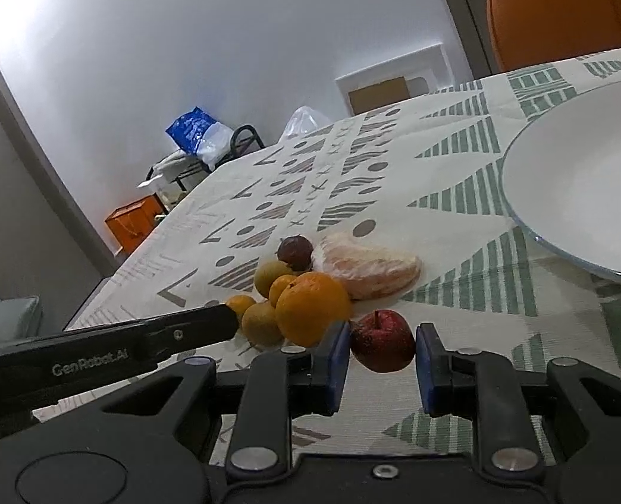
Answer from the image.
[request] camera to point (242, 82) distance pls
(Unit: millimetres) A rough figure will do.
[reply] 1858 mm
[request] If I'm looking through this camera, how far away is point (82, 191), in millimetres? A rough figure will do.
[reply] 2560 mm
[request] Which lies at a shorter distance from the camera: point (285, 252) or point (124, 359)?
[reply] point (124, 359)
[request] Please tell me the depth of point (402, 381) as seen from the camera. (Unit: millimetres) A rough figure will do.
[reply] 197 mm
